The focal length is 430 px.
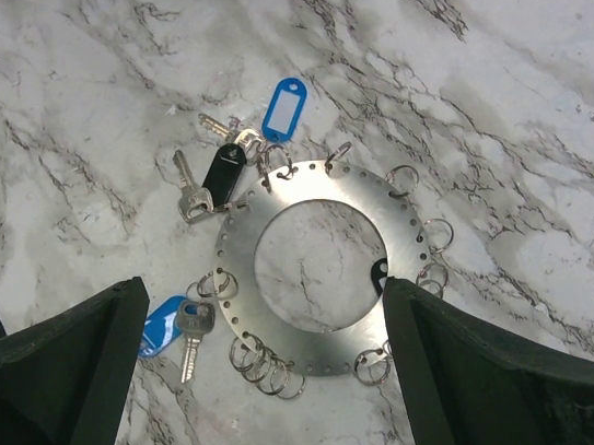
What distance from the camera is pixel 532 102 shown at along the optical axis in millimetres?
298

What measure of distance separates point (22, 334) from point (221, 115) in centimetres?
23.3

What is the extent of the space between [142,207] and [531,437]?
0.895ft

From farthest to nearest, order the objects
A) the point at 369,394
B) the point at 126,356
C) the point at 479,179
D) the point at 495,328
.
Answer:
the point at 479,179, the point at 369,394, the point at 126,356, the point at 495,328

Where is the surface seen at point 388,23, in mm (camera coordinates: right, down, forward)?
(65, -142, 311)

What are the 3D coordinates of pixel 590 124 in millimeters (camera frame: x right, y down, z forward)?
(196, -66, 294)

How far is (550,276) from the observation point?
10.89 inches

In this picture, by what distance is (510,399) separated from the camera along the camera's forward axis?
0.224 feet

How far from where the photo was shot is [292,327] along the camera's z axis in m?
0.28

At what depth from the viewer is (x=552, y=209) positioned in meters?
0.28

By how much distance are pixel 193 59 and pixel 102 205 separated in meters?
0.12

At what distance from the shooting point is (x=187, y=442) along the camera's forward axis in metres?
0.26

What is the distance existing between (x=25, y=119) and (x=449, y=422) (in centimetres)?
33.8

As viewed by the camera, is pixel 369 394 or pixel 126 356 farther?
pixel 369 394

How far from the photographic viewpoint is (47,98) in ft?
1.01

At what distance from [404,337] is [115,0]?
32.9 centimetres

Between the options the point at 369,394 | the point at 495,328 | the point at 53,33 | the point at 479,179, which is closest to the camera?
the point at 495,328

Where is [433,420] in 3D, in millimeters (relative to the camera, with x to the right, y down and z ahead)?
(33, 48, 103)

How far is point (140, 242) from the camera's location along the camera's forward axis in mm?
288

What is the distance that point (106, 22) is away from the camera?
31.9 cm

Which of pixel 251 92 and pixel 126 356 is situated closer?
pixel 126 356

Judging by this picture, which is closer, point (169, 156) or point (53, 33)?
point (169, 156)

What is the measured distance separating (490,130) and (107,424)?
0.28 m
